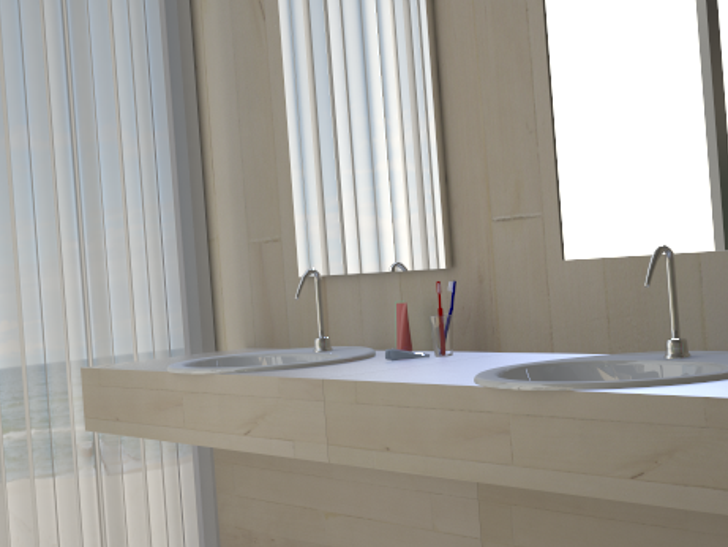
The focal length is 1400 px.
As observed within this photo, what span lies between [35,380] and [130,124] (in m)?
0.79

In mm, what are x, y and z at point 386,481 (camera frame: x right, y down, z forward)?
(55, 511, 3456)

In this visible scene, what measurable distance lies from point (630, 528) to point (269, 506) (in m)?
1.38

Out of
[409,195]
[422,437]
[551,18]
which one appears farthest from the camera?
[409,195]

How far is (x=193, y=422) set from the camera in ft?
11.2

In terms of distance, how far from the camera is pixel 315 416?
117 inches

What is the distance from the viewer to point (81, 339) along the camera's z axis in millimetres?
3998

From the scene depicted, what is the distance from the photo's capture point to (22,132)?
3.91m

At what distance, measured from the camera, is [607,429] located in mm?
2268

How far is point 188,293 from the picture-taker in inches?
167

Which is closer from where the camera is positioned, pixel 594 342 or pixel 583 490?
pixel 583 490

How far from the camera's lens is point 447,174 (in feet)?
11.1

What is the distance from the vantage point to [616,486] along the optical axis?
7.41ft

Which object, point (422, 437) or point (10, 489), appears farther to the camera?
point (10, 489)

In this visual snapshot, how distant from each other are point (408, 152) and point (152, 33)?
1.11m

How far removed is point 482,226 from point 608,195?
1.37 ft

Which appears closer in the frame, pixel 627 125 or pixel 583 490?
pixel 583 490

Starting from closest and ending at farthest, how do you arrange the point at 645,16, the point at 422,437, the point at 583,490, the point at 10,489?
1. the point at 583,490
2. the point at 422,437
3. the point at 645,16
4. the point at 10,489

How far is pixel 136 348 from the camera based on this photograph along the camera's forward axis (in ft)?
13.4

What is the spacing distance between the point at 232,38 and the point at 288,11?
347 millimetres

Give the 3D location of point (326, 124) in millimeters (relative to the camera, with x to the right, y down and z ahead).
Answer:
(-101, -402, 3758)

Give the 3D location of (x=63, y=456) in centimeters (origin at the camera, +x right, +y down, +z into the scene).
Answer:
(-85, 51, 398)

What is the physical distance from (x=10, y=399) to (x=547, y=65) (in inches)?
70.6
